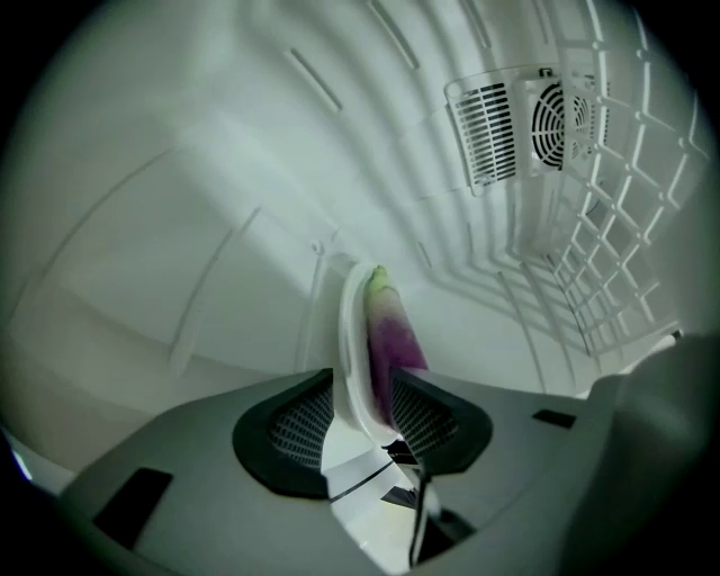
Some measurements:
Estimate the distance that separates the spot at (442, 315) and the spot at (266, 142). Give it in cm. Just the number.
27.9

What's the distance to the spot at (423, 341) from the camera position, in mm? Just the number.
232

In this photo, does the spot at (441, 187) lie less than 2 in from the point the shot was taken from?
No

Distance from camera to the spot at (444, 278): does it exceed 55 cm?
No

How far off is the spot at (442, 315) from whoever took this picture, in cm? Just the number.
23.3

